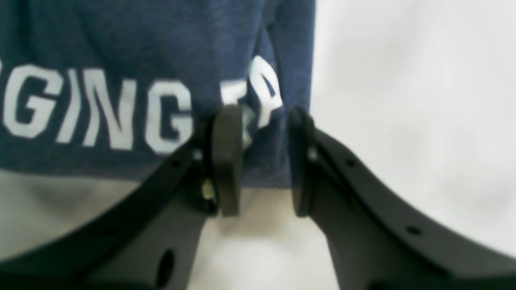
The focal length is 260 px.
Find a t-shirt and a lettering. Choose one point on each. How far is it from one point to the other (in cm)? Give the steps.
T-shirt: pixel (102, 24), depth ≈ 13.3 cm
Lettering: pixel (77, 106), depth ≈ 12.7 cm
Gap across the image ≈ 4.4 cm
Depth gap = 13.3 - 12.7 = 0.6 cm
Distance = sqrt(gap across the image^2 + depth gap^2) = sqrt(4.4^2 + 0.6^2) = 4.4 cm
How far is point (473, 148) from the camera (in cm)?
13.6
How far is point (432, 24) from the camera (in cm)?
13.9
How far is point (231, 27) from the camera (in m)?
0.121
